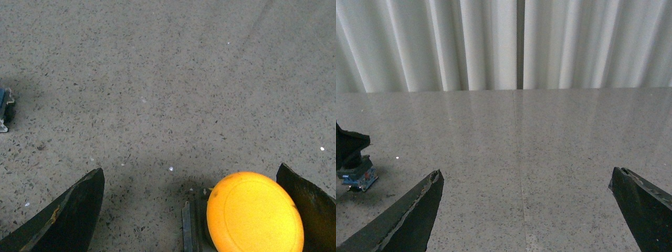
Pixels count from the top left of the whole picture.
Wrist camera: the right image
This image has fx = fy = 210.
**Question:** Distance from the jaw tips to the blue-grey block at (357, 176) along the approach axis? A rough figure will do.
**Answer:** 131 millimetres.

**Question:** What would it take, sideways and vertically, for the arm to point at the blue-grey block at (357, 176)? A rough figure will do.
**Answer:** 205 millimetres left, 124 millimetres down.

